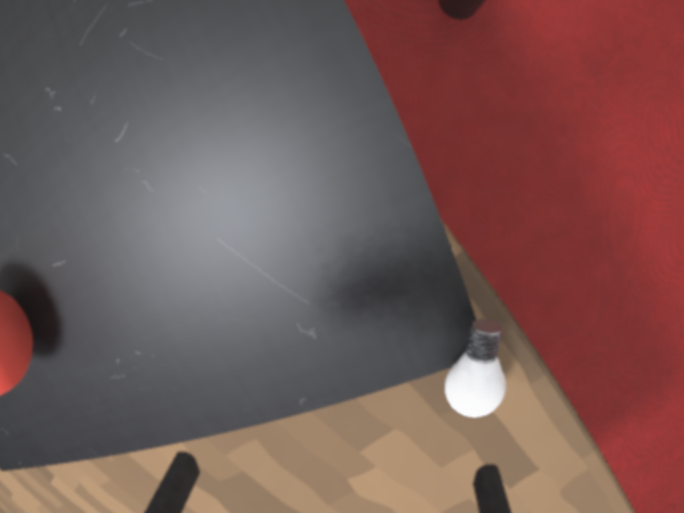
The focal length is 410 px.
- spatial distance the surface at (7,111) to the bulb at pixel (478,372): 9.4 inches
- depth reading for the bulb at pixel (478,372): 5.3 inches
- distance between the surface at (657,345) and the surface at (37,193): 53.2 inches
